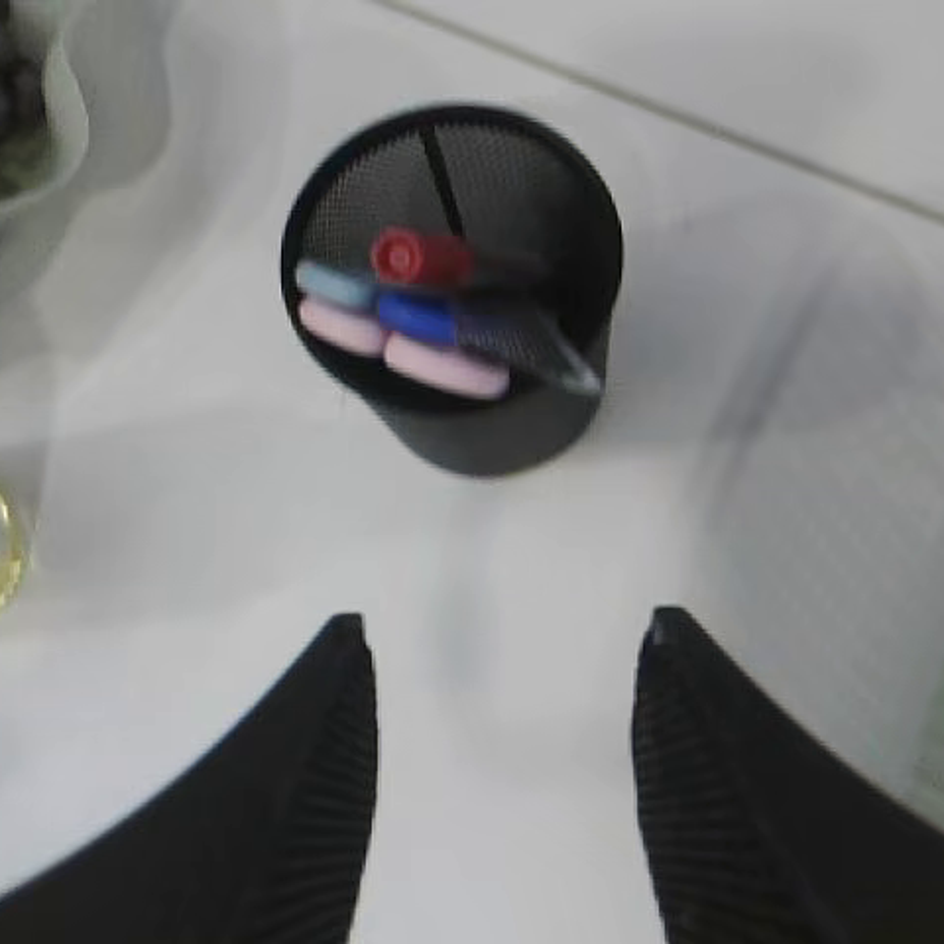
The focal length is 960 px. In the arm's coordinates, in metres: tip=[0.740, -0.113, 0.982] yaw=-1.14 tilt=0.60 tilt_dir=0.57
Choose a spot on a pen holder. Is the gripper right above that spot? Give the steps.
Pen holder: pixel (455, 297)
Spot straight below the gripper: (547, 613)
Gap right in the picture ≈ -0.015 m
Gap up in the picture ≈ 0.072 m
Picture right, in the arm's axes = (cos(yaw), sin(yaw)) = (cos(-1.14), sin(-1.14)) = (0.418, -0.909)
Picture up, in the arm's axes = (-sin(yaw), cos(yaw)) = (0.909, 0.418)
Move = gap right × picture right + gap up × picture up = -0.015 × (0.418, -0.909) + 0.072 × (0.909, 0.418) = (0.059, 0.044) m
Goal = tip + move = (0.740, -0.113) + (0.059, 0.044) = (0.799, -0.069) m
Distance to move = √(0.059² + 0.044²) = 0.074 m
Lined up (within 0.02 m)? 0.074 ≥ 0.02, so no
